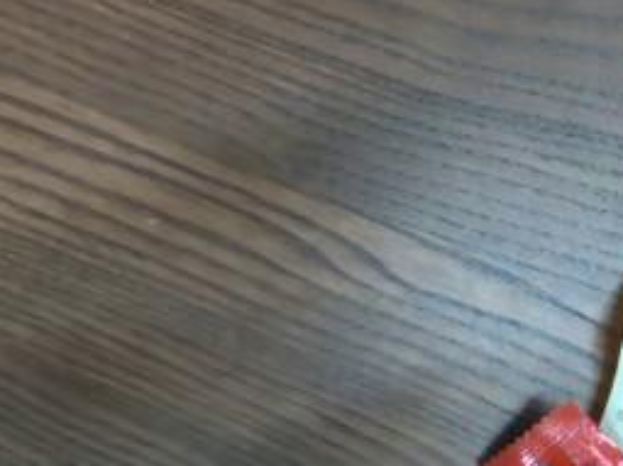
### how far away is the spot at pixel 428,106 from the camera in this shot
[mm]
~228 millimeters

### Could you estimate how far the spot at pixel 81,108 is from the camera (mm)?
~231 millimeters

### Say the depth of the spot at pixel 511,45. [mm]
~229 millimeters

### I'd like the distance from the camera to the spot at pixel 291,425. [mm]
~220 millimeters

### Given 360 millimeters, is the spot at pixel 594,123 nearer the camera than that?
yes

